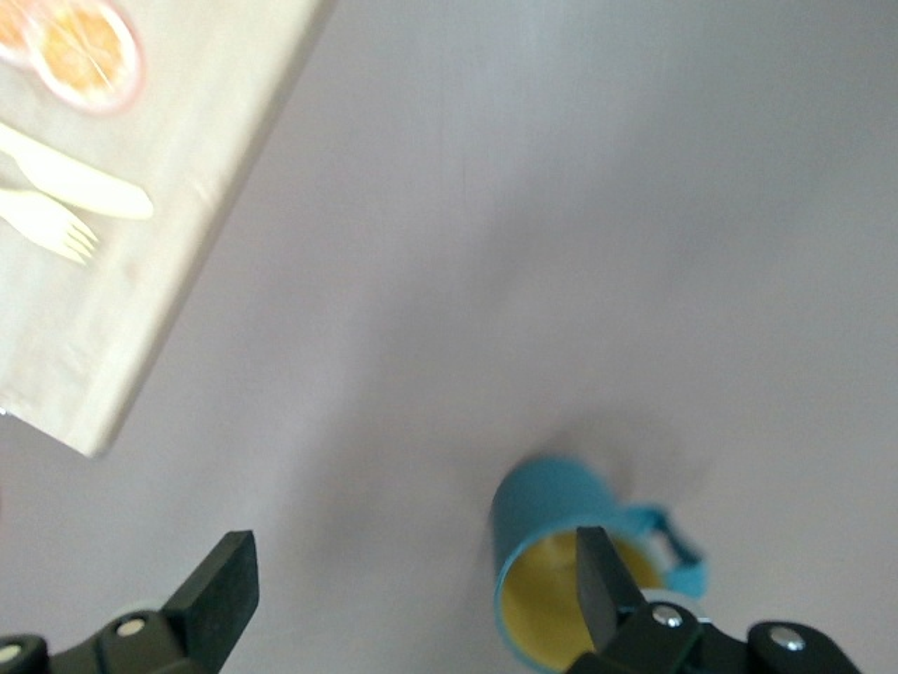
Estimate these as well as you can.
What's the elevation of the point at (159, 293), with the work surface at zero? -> 1.7 centimetres
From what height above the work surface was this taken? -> 32.8 centimetres
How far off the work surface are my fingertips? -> 17.4 centimetres
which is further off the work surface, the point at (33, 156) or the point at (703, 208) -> The point at (33, 156)
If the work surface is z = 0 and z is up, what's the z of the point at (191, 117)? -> 1.8 centimetres
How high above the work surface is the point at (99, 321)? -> 1.9 centimetres
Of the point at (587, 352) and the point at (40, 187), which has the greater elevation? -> The point at (40, 187)
